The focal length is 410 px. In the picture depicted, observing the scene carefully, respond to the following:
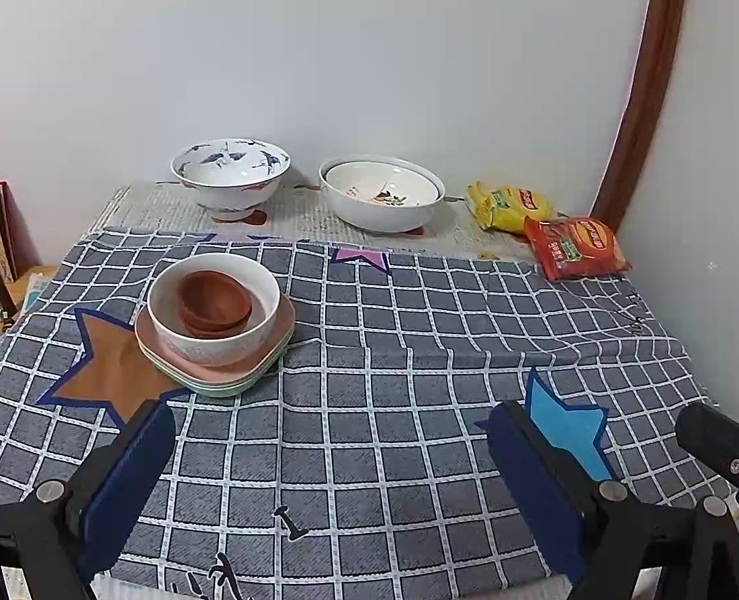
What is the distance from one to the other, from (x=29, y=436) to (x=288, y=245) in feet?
1.238

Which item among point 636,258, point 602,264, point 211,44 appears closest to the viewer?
point 211,44

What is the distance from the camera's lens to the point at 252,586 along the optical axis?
0.762ft

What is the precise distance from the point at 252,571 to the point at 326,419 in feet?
0.500

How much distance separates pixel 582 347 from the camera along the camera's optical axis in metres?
0.461

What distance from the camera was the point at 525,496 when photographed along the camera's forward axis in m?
0.090

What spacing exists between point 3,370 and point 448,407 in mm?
452

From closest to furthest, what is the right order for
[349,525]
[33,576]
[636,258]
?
1. [33,576]
2. [349,525]
3. [636,258]

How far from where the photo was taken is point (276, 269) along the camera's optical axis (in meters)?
0.499

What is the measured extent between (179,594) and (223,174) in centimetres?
60.1

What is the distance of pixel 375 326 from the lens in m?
0.463

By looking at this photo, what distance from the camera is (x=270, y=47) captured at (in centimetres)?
54.8

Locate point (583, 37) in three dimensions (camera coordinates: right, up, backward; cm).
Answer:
(41.6, 48.4, -58.6)

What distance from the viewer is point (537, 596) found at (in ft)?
0.828

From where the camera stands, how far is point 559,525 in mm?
73

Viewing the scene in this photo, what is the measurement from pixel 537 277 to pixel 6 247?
0.984 metres

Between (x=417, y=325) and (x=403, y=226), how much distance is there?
6.82 inches

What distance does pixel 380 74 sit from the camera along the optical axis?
0.607m

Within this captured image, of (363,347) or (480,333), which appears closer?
(363,347)

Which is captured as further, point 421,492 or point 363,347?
point 363,347

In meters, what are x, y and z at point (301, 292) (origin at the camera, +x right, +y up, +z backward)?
(-0.079, 0.009, -0.484)

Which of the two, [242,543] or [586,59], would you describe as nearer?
[242,543]

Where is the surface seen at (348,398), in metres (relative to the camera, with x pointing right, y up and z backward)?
(-0.019, -0.093, -0.379)
